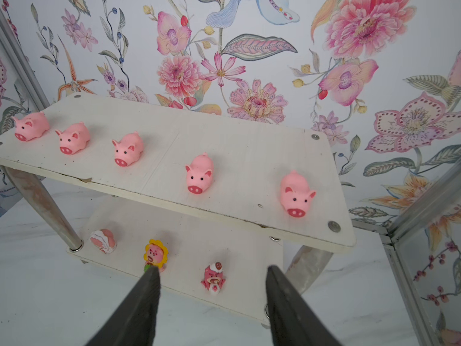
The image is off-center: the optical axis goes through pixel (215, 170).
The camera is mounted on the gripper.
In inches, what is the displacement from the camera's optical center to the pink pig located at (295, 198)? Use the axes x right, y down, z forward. (3.5, 1.4, 8.3)
